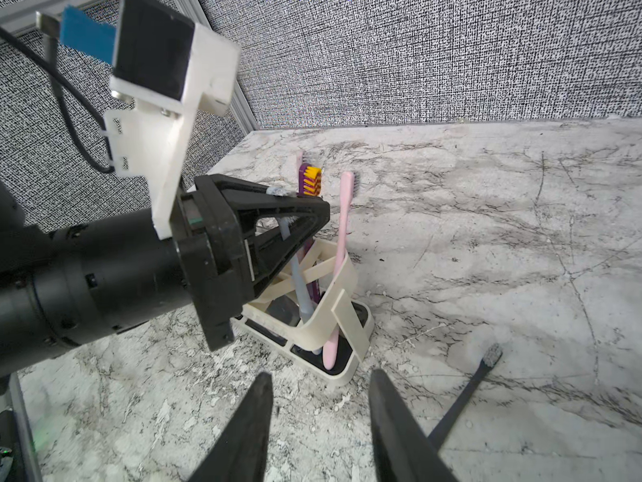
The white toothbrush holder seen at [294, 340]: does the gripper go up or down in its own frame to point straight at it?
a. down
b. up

a.

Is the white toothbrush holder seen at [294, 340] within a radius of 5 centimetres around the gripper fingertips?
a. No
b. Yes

a.

